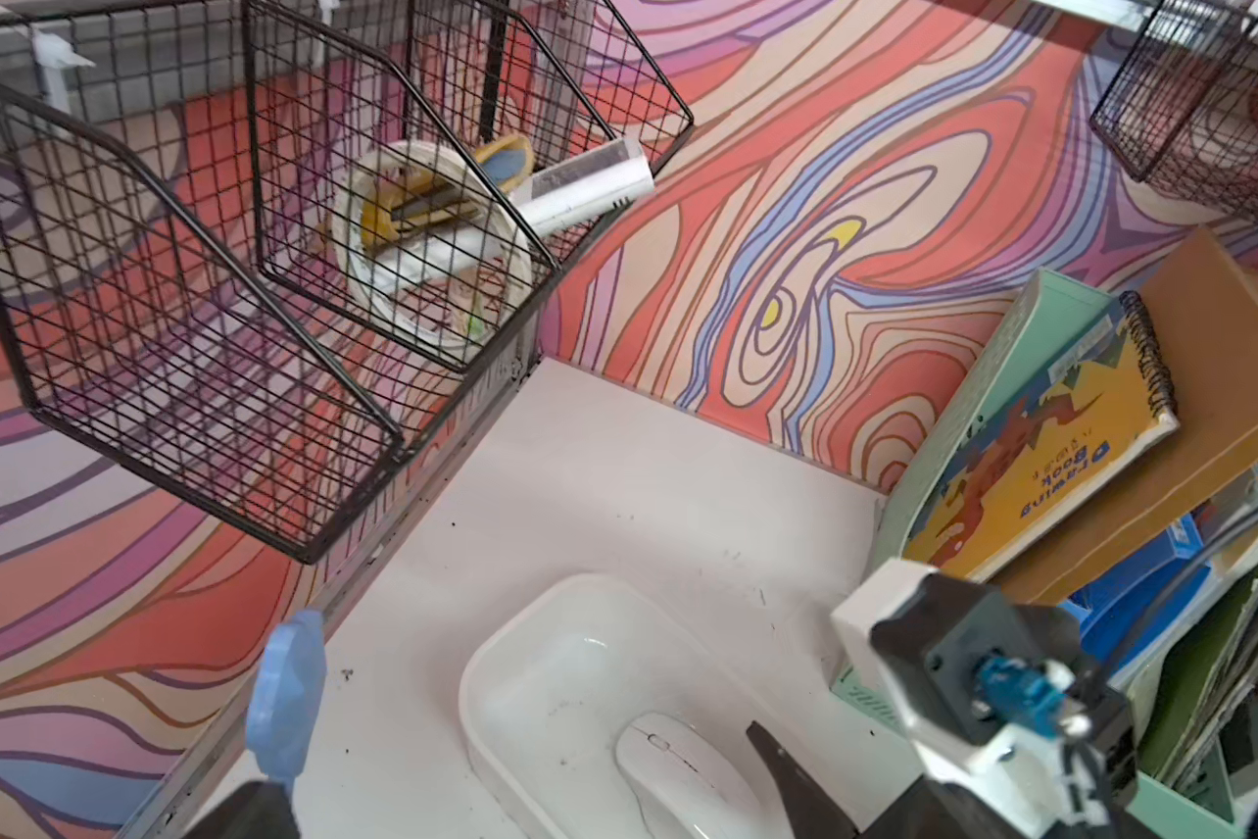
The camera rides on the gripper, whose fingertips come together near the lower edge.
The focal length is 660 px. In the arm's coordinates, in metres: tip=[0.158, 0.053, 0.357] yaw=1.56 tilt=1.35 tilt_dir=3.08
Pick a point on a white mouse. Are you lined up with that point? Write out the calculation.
White mouse: at (701, 808)
Where the gripper would land if lowered vertically: below the image
Error right in the image: about 0.137 m
Error up in the image: about 0.145 m
Image right, in the arm's axes = (cos(yaw), sin(yaw)) = (cos(1.56), sin(1.56)) = (0.011, 1.000)
Image up, in the arm's axes = (-sin(yaw), cos(yaw)) = (-1.000, 0.011)
Move = error right * image right + error up * image up = 0.137 * (0.011, 1.000) + 0.145 * (-1.000, 0.011) = (-0.143, 0.139) m
Target = tip + move = (0.158, 0.053) + (-0.143, 0.139) = (0.015, 0.192) m
Length of the move = sqrt((-0.143)^2 + 0.139^2) = 0.199 m
Lined up (within 0.02 m)? 0.199 >= 0.02, so no
